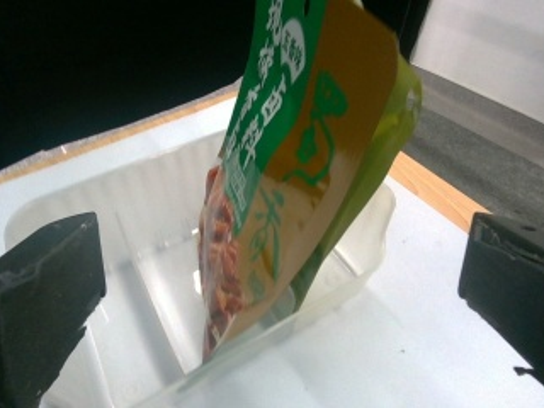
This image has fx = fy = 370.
Between the point at (539, 158) and the point at (361, 39), which is at greater depth? Reply in plain English.
I'd go with the point at (539, 158).
Which has the larger depth value, the point at (412, 39) or the point at (294, 206)? Reply in plain English.
Farther: the point at (412, 39)
Checking: how far is the point at (492, 362) from my camera right now? Reply in plain English.
That's 26.7 centimeters.
